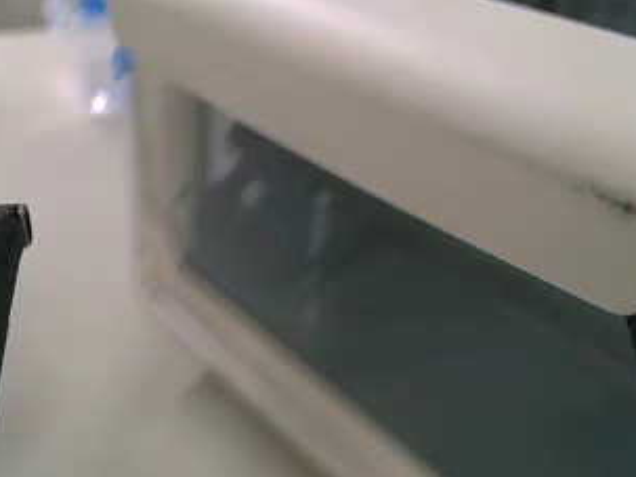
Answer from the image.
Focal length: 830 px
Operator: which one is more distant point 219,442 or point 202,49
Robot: Point 219,442.
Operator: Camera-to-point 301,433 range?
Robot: ~249 millimeters.
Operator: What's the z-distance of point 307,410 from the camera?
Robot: ~250 millimeters.
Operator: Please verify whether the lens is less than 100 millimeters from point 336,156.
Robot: No.
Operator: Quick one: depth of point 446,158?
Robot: ~109 millimeters.
